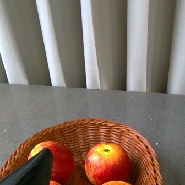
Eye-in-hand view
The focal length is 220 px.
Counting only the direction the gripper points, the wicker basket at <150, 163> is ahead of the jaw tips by 16.7 cm.
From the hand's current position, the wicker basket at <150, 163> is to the right.
